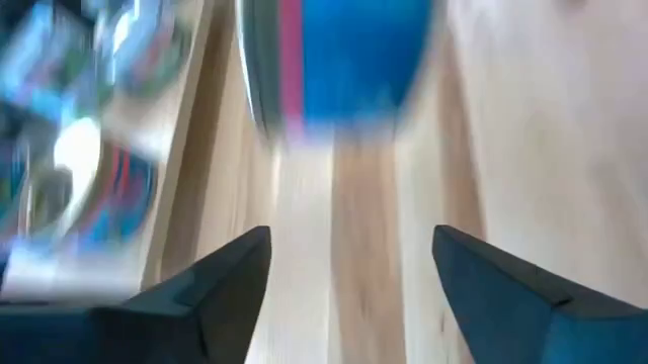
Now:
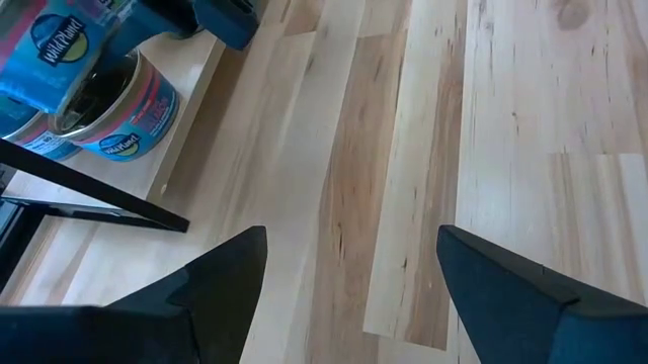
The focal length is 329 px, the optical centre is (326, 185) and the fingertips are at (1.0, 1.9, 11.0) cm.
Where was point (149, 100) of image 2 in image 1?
[122, 183]
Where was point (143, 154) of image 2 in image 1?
[129, 235]
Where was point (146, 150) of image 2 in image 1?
[131, 230]
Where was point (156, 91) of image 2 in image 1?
[127, 171]
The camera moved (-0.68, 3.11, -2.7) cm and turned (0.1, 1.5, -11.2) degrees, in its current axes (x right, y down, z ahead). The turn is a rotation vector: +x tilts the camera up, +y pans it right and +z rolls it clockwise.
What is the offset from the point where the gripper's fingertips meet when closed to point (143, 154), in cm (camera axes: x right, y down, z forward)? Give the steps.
In image 1: (129, 235)
Lens distortion: small
Corrected for the turn = (129, 235) rotated by (-0.1, -1.5, 11.2) degrees = (111, 196)
Parallax in y = 196 − 154 = 42 px
Pixels from centre = 196 − 185 = 11 px
Depth = (focal length × move down − pixels from centre × move ahead) ÷ parallax = (329 × 3.11 − 11 × (-2.7)) ÷ 42 = (1023.19 − (-29.7)) ÷ 42 = 1052.89 ÷ 42 = 25.1 cm
Right of the camera = (x − centre x) × depth ÷ focal length = (143 − 326) × 25.1 ÷ 329 = -14.0 cm
Down from the camera = (y − centre y) × depth ÷ focal length = (154 − 185) × 25.1 ÷ 329 = -2.4 cm
Offset = (right, down, depth) − fingertips = (-14.0, -2.4, 25.1) − (1.0, 1.9, 11.0) = (-15.0, -4.3, 14.1) cm
Is that point where the fingertips would close? no
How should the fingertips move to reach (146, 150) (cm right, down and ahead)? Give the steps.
In image 1: (131, 230)
Lens distortion: small
Corrected for the turn = (131, 230) rotated by (-0.1, -1.5, 11.2) degrees = (114, 191)
Parallax in y = 191 − 150 = 41 px
Pixels from centre = 191 − 185 = 6 px
Depth = (focal length × move down − pixels from centre × move ahead) ÷ parallax = (329 × 3.11 − 6 × (-2.7)) ÷ 41 = (1023.19 − (-16.2)) ÷ 41 = 1039.39 ÷ 41 = 25.4 cm
Right of the camera = (x − centre x) × depth ÷ focal length = (146 − 326) × 25.4 ÷ 329 = -13.9 cm
Down from the camera = (y − centre y) × depth ÷ focal length = (150 − 185) × 25.4 ÷ 329 = -2.7 cm
Offset = (right, down, depth) − fingertips = (-13.9, -2.7, 25.4) − (1.0, 1.9, 11.0) = (-14.9, -4.6, 14.4) cm
Is that point where the fingertips would close? no
